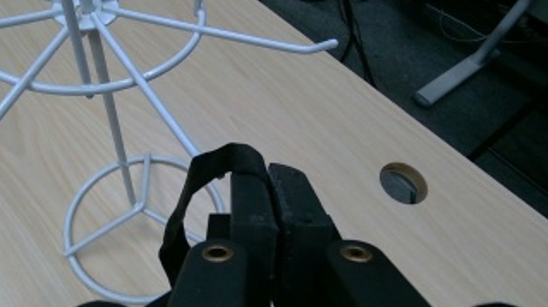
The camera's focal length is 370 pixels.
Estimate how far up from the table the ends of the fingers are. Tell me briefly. The tool tip's height over the table is 211mm.
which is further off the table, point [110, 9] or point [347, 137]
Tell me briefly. Of point [110, 9] and point [347, 137], point [110, 9] is higher.
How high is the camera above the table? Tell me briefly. The camera is 308mm above the table.
